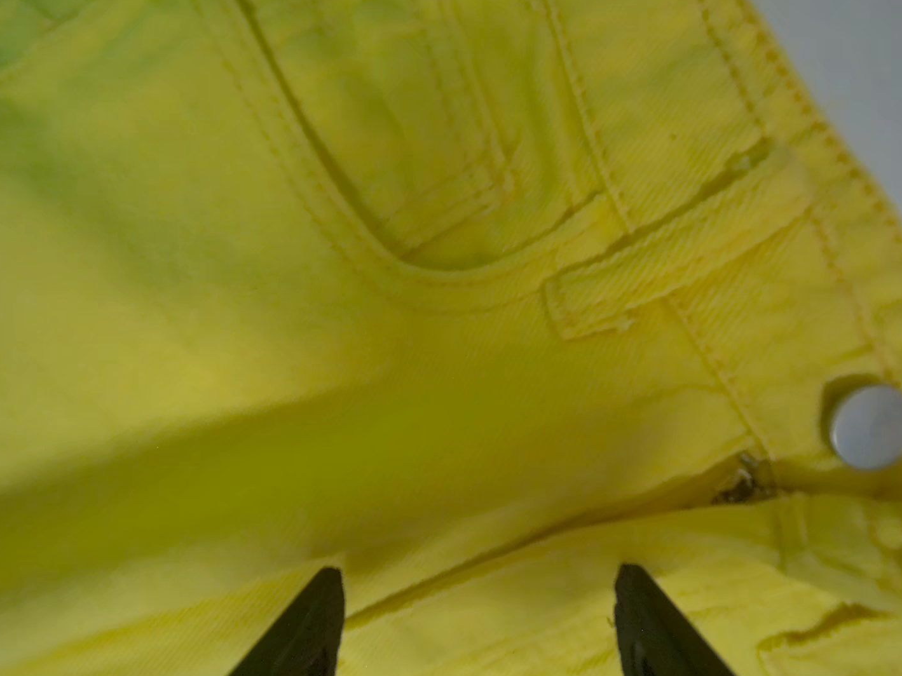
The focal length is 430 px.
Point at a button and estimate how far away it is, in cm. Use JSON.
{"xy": [873, 418], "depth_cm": 9.8}
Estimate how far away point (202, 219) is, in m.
0.104
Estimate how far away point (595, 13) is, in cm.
9.2
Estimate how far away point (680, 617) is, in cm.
7.6
